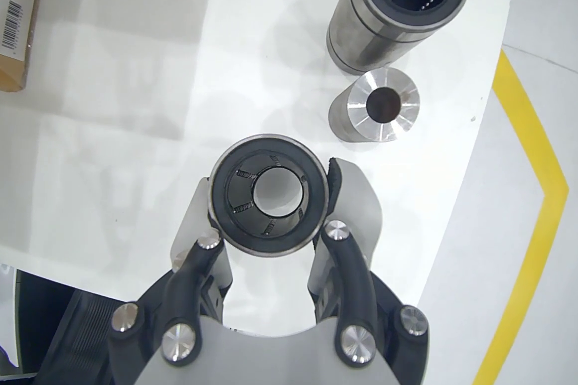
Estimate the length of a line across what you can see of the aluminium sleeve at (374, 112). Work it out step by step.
Real size ~ 3.6 cm
Edge pixels: (374, 69), (374, 142)
Size in pixels = 142 - 69 = 73 px
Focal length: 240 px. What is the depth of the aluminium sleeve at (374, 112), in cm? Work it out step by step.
Depth = focal length * real size / size in pixels = 240 * 3.6 / 73 = 11.8 cm
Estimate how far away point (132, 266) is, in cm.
19.1
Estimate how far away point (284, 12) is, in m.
0.161
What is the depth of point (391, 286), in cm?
18.4
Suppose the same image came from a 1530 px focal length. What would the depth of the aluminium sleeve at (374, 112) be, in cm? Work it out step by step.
Depth = focal length * real size / size in pixels = 1530 * 3.6 / 73 = 75.5 cm
